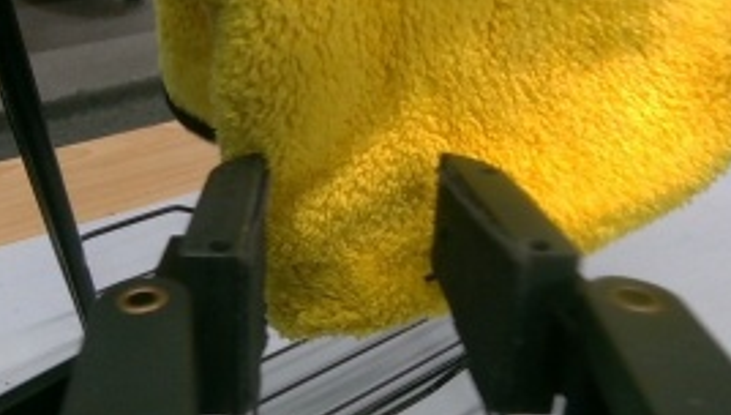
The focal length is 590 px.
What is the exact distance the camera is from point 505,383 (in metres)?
0.082

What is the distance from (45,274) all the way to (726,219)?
18.30 inches

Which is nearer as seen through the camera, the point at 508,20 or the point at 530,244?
the point at 530,244

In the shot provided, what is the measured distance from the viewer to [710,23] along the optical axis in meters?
0.129

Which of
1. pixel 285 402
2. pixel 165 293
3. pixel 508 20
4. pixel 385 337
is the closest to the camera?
pixel 165 293

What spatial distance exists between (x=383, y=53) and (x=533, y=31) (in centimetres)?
3.2

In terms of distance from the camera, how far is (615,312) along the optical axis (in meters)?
0.070

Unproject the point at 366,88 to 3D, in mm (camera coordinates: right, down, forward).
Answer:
(0, -23, 112)

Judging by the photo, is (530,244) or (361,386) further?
(361,386)

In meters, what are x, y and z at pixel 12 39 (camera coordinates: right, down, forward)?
(-0.055, -0.026, 0.085)

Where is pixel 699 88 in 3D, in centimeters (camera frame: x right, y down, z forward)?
(6.8, -2.5, 13.0)

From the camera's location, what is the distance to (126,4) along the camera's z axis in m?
1.616

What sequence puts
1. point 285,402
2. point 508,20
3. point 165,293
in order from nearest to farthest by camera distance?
point 165,293 → point 508,20 → point 285,402

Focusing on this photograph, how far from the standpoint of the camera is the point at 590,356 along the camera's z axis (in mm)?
71

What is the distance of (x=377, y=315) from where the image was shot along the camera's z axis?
128 mm

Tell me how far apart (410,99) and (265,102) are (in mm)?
35

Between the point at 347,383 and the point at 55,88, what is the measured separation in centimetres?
130.2

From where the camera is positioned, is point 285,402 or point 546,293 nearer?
point 546,293

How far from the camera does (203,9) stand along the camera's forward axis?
10.0cm

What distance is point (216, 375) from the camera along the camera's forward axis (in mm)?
76

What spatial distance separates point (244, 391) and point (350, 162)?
5.3 cm

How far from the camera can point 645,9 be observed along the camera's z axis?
0.126 meters
